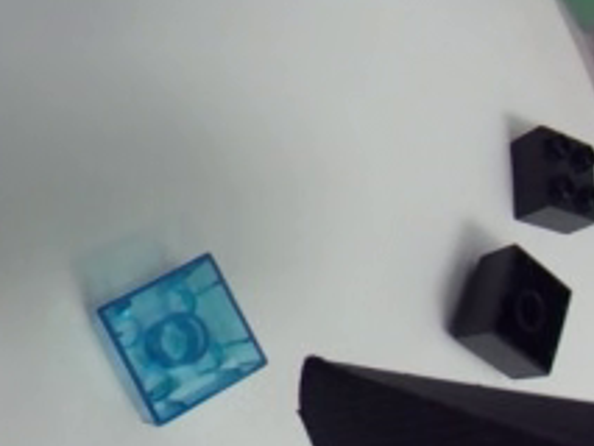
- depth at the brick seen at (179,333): 148 mm
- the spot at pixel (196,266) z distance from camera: 154 mm
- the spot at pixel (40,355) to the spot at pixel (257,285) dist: 64 mm
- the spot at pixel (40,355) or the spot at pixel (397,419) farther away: the spot at pixel (40,355)
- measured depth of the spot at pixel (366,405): 89 mm
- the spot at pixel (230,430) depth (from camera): 169 mm
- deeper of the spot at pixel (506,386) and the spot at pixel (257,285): the spot at pixel (506,386)
